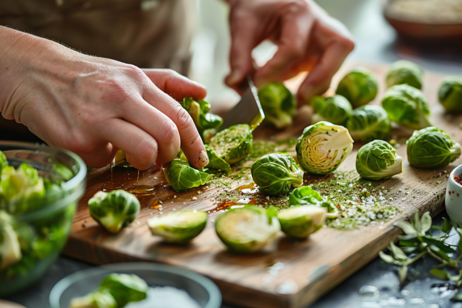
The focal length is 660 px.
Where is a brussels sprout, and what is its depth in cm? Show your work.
Location: (247, 228)
Edge pixels: (216, 232), (279, 224)
Apparent span = sqrt((279 - 216)**2 + (232 - 224)**2) = 64 px
Real span ~ 4.0 cm
Depth = focal length * real span / apparent span = 660 * 4.0 / 64 = 41.2 cm
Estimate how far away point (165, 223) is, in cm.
42.5
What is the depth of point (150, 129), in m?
0.458
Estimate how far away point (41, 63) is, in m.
0.475
